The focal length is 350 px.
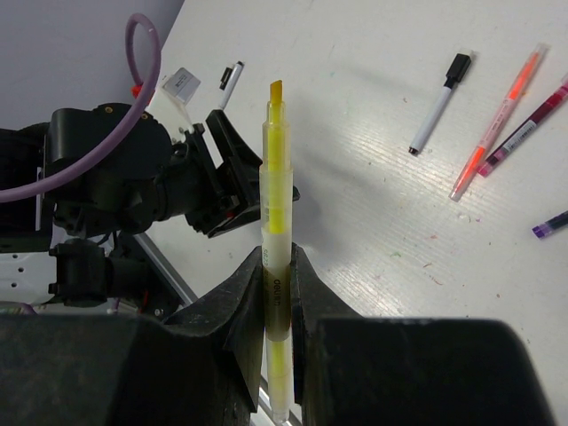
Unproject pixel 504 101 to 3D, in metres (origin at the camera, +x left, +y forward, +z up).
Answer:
(-0.194, 0.313, 0.099)

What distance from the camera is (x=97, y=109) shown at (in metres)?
0.21

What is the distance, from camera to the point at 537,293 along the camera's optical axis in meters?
0.28

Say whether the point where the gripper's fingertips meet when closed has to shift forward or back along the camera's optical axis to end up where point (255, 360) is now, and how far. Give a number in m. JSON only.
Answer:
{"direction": "back", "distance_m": 0.052}

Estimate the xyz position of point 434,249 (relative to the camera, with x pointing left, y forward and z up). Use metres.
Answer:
(-0.137, 0.333, -0.037)

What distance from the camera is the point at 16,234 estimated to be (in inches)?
8.99

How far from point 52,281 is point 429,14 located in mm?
537

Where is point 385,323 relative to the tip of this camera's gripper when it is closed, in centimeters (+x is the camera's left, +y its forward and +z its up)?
(-1.5, -11.5, 0.7)

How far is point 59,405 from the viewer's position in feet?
0.10

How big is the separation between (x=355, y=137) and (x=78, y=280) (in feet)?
1.29

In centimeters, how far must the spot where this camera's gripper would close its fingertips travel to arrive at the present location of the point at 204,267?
38.1

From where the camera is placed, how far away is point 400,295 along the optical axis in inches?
13.55

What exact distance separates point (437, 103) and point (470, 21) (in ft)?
0.29

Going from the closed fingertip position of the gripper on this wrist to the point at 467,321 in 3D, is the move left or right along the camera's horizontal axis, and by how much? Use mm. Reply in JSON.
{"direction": "right", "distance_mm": 23}

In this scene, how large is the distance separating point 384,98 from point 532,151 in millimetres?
154

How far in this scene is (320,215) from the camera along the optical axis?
16.08 inches

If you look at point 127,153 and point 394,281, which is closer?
point 127,153

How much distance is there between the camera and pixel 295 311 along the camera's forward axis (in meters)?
0.08

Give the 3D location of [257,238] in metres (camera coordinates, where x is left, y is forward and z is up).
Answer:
(0.043, 0.457, -0.036)

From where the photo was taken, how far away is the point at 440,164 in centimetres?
34.1

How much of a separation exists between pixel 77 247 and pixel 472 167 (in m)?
0.48

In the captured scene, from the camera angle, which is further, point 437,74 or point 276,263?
point 437,74

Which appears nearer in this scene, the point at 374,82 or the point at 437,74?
the point at 437,74

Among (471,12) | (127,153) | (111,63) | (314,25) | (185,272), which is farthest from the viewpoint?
(111,63)

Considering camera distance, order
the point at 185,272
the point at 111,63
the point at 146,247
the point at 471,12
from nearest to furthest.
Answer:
1. the point at 471,12
2. the point at 185,272
3. the point at 146,247
4. the point at 111,63

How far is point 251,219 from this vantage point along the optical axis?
396mm

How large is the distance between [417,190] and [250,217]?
178 mm
